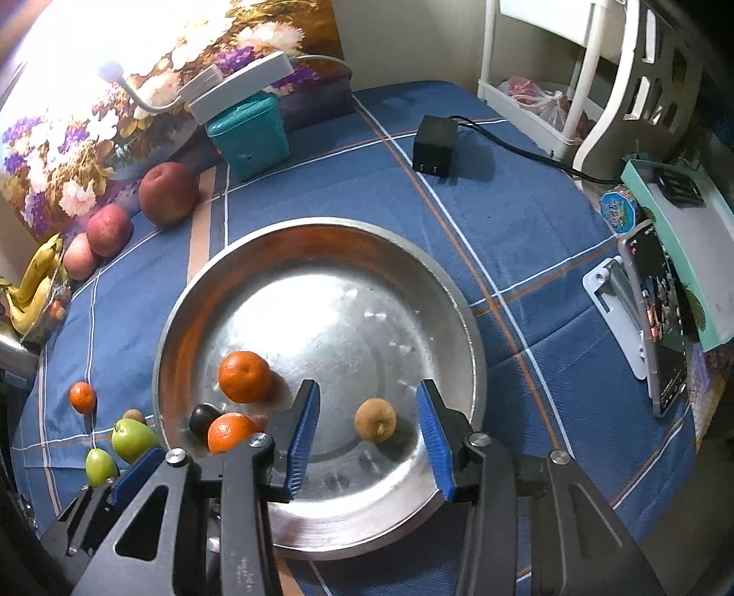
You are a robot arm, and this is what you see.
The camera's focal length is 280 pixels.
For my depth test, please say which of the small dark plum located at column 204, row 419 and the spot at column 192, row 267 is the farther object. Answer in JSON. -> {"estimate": "spot at column 192, row 267"}
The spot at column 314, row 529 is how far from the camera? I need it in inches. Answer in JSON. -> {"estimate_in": 5.4}
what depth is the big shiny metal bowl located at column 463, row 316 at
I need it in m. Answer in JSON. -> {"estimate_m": 0.163}
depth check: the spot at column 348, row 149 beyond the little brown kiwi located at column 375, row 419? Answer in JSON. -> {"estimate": true}
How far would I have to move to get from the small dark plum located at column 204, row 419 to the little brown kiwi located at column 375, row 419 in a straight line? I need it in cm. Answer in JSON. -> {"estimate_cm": 12.2}
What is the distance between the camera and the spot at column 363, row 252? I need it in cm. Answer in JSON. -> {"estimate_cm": 20.3}
